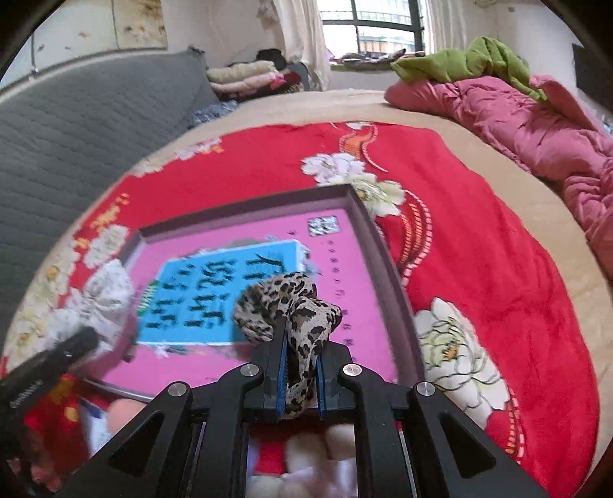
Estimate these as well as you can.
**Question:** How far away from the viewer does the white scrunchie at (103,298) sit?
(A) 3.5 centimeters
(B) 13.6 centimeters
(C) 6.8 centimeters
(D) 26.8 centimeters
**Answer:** B

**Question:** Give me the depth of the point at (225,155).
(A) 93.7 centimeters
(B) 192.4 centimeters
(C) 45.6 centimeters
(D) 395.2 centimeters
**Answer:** C

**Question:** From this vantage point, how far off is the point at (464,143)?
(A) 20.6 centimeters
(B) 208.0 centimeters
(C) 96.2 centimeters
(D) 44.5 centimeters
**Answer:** D

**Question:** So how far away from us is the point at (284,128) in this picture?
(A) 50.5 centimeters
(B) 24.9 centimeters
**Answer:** A

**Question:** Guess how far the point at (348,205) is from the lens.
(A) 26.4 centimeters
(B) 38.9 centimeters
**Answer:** A

